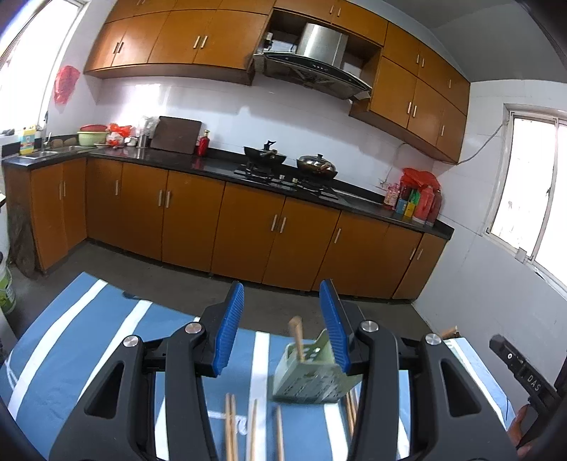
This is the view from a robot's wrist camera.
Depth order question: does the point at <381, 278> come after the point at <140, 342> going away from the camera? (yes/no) yes
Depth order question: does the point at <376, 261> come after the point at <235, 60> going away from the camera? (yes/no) yes
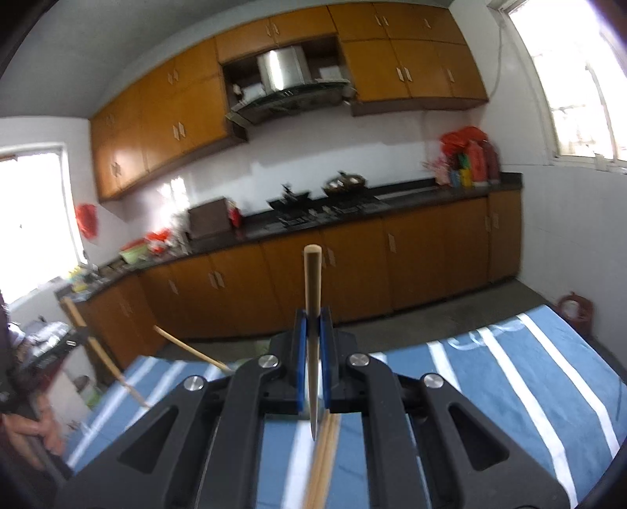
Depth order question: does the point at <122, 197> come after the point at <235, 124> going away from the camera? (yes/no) yes
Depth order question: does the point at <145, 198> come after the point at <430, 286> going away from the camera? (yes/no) yes
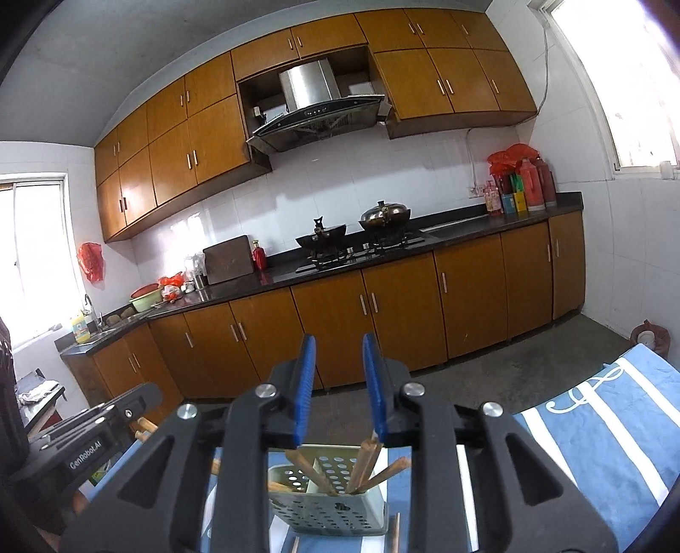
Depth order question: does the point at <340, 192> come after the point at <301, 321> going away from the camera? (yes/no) yes
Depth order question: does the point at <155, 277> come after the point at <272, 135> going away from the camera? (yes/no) yes
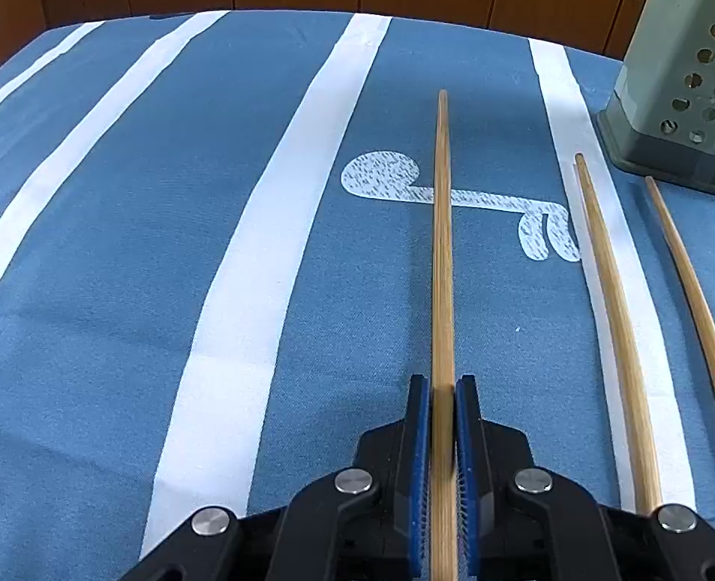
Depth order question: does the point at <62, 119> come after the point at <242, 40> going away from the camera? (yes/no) no
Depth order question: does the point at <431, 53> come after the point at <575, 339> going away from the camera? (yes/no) yes
